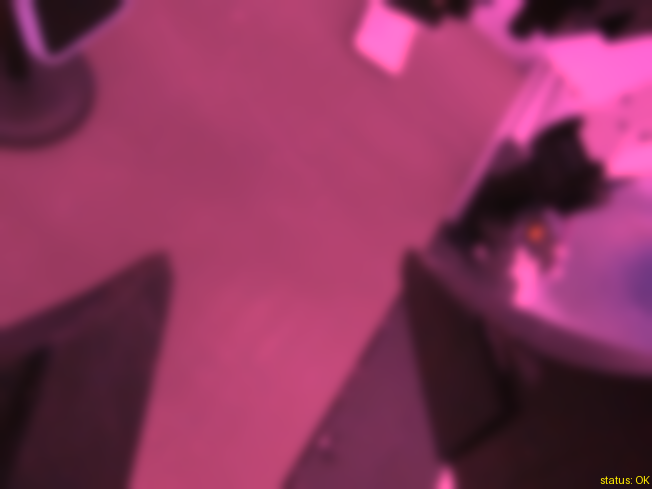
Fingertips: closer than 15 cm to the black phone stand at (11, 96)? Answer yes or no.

No

